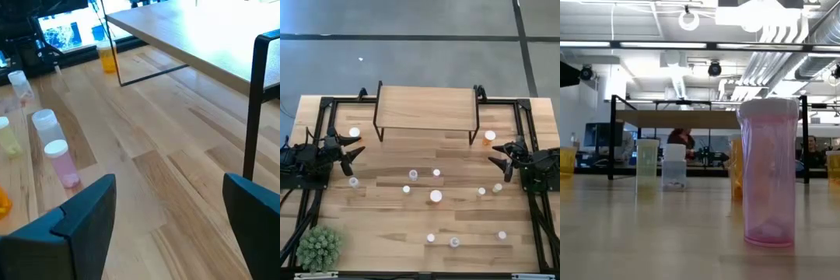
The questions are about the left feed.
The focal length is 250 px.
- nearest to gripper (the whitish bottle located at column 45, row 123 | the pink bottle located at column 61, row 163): the pink bottle
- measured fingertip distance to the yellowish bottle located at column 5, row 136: 348 millimetres
